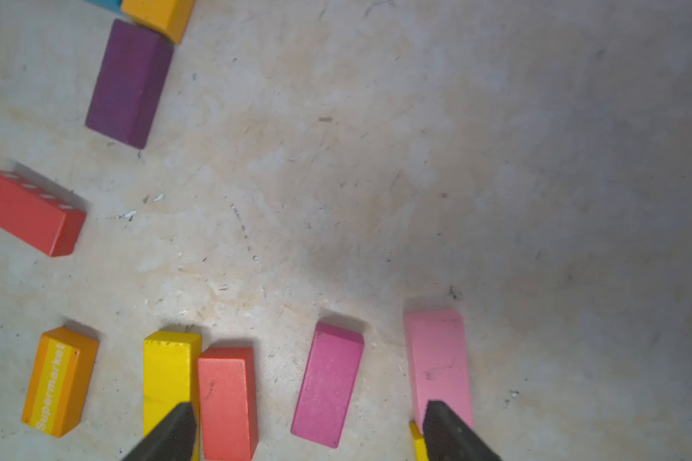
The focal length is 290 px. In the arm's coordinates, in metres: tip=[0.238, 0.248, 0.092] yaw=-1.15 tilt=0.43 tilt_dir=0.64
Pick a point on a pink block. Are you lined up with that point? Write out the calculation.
Pink block: pixel (437, 362)
Where the gripper would land: (326, 331)
Error right in the picture ≈ 0.059 m
Error up in the picture ≈ -0.013 m
Picture right, in the arm's axes = (cos(yaw), sin(yaw)) = (cos(-1.15), sin(-1.15)) = (0.408, -0.913)
Picture up, in the arm's axes = (-sin(yaw), cos(yaw)) = (0.913, 0.408)
Move = error right × picture right + error up × picture up = 0.059 × (0.408, -0.913) + (-0.013) × (0.913, 0.408) = (0.012, -0.059) m
New position = tip + move = (0.238, 0.248) + (0.012, -0.059) = (0.250, 0.189) m
Length of the move = √(0.012² + (-0.059)²) = 0.060 m
Lined up (within 0.02 m)? 0.060 ≥ 0.02, so no
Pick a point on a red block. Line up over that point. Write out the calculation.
Red block: pixel (226, 404)
Where the gripper would land: (326, 331)
Error right in the picture ≈ -0.057 m
Error up in the picture ≈ -0.042 m
Picture right, in the arm's axes = (cos(yaw), sin(yaw)) = (cos(-1.15), sin(-1.15)) = (0.408, -0.913)
Picture up, in the arm's axes = (-sin(yaw), cos(yaw)) = (0.913, 0.408)
Move = error right × picture right + error up × picture up = -0.057 × (0.408, -0.913) + (-0.042) × (0.913, 0.408) = (-0.062, 0.035) m
New position = tip + move = (0.238, 0.248) + (-0.062, 0.035) = (0.176, 0.283) m
Length of the move = √((-0.062)² + 0.035²) = 0.071 m
Already lined up (within 0.02 m)? 0.071 ≥ 0.02, so no
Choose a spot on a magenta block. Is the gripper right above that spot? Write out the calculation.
Magenta block: pixel (327, 383)
Where the gripper would land: (326, 331)
Error right in the picture ≈ 0.001 m
Error up in the picture ≈ -0.028 m
Picture right, in the arm's axes = (cos(yaw), sin(yaw)) = (cos(-1.15), sin(-1.15)) = (0.408, -0.913)
Picture up, in the arm's axes = (-sin(yaw), cos(yaw)) = (0.913, 0.408)
Move = error right × picture right + error up × picture up = 0.001 × (0.408, -0.913) + (-0.028) × (0.913, 0.408) = (-0.025, -0.012) m
New position = tip + move = (0.238, 0.248) + (-0.025, -0.012) = (0.213, 0.236) m
Length of the move = √((-0.025)² + (-0.012)²) = 0.028 m
Lined up (within 0.02 m)? 0.028 ≥ 0.02, so no
